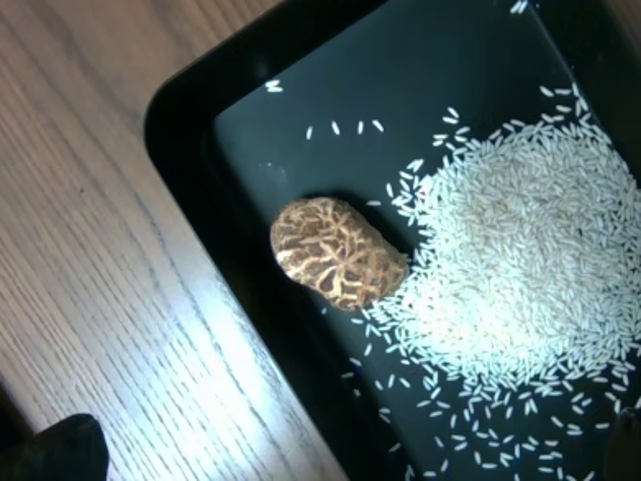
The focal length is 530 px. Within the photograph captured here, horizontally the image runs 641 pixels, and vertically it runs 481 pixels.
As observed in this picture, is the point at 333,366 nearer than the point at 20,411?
Yes

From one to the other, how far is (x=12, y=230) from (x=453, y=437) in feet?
0.829

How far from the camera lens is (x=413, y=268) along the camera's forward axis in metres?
0.253

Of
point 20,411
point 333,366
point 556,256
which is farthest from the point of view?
point 20,411

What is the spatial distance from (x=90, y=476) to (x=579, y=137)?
9.08 inches

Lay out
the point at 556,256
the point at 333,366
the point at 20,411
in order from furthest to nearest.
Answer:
1. the point at 20,411
2. the point at 333,366
3. the point at 556,256

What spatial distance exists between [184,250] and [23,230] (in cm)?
8.9

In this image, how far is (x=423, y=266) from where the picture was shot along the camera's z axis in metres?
0.252

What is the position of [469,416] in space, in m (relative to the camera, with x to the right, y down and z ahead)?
(0.074, 0.086, 0.256)

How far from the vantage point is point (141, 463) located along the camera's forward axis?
0.291 metres

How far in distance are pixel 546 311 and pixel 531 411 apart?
0.050 meters

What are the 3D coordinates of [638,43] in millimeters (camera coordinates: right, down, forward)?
(144, -89, 233)

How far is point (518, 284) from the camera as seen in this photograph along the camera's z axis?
0.805ft

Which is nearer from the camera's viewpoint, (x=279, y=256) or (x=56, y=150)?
(x=279, y=256)

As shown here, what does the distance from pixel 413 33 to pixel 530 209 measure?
97 mm

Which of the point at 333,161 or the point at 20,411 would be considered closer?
the point at 333,161

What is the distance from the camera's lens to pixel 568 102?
23.6cm

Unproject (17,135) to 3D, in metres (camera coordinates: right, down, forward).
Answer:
(-0.157, -0.054, 0.286)

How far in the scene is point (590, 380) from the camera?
0.244 metres

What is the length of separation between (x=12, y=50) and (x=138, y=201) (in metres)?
0.101

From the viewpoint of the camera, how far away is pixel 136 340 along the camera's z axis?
0.936 feet

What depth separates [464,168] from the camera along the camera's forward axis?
245mm

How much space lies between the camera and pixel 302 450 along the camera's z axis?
0.275m
